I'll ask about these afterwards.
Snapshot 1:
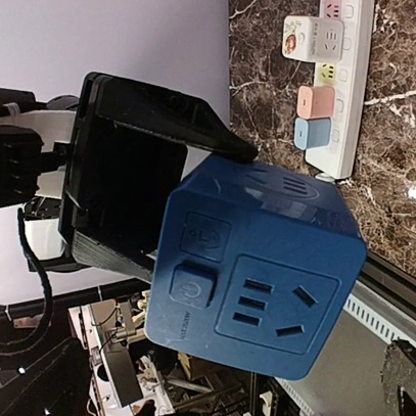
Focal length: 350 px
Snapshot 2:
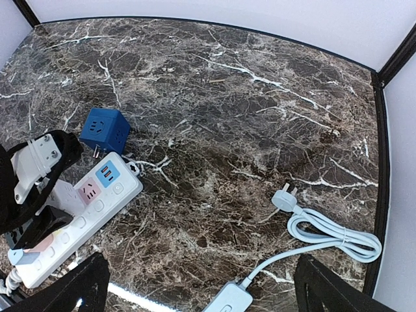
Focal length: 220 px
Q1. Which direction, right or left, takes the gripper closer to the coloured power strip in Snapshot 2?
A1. left

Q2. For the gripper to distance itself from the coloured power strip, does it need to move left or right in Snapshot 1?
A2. left

